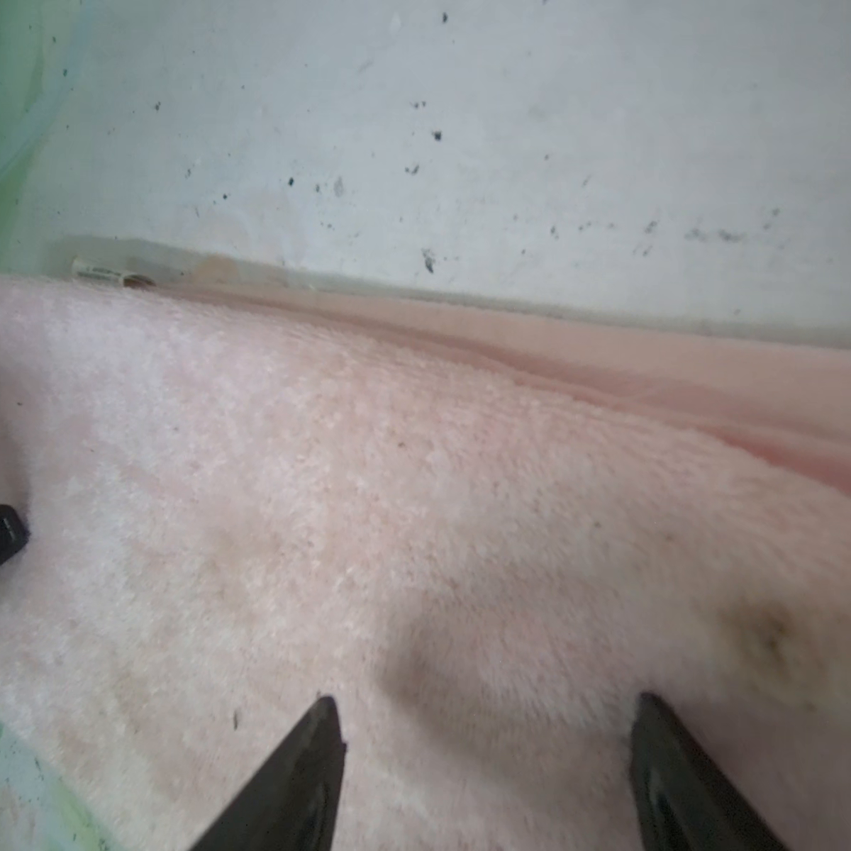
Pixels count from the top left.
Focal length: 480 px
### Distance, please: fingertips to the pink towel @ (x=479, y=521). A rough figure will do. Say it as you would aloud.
thirty-seven millimetres

